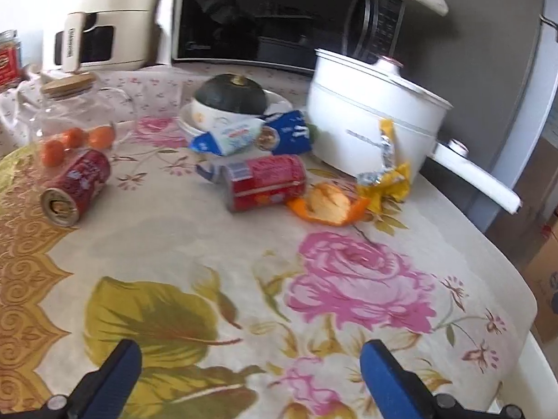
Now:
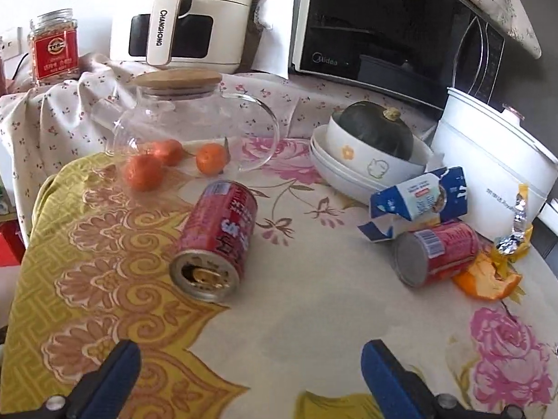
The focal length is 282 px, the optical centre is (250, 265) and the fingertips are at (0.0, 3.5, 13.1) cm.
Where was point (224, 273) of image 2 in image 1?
[68, 202]
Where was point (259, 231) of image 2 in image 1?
[116, 182]
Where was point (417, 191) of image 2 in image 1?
[233, 132]
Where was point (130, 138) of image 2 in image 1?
[38, 130]
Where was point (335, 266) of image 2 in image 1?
[166, 201]
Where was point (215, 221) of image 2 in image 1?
[66, 171]
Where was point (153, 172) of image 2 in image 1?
[58, 153]
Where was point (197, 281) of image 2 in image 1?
[57, 211]
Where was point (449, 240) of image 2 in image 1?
[259, 166]
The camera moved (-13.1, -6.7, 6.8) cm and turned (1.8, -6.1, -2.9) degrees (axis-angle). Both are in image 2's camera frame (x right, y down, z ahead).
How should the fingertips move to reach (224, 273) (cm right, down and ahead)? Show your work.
Same point in image 1: (68, 202)
Lens distortion: too large to triangulate
Depth ≈ 17.7 cm
Right of the camera = (x - centre x) · depth / focal length = (224 - 250) · 17.7 / 282 = -1.6 cm
Down from the camera = (y - centre y) · depth / focal length = (273 - 265) · 17.7 / 282 = 0.5 cm
Offset = (right, down, depth) - fingertips = (-1.6, 0.5, 17.7) - (0.0, 3.5, 13.1) = (-1.6, -3.0, 4.6) cm
Is that point where the fingertips would close? no
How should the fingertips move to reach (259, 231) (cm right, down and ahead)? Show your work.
Same point in image 1: (116, 182)
Lens distortion: too large to triangulate
Depth ≈ 25.8 cm
Right of the camera = (x - centre x) · depth / focal length = (259 - 250) · 25.8 / 282 = 0.8 cm
Down from the camera = (y - centre y) · depth / focal length = (231 - 265) · 25.8 / 282 = -3.1 cm
Offset = (right, down, depth) - fingertips = (0.8, -3.1, 25.8) - (0.0, 3.5, 13.1) = (0.8, -6.6, 12.7) cm
Is that point where the fingertips would close? no
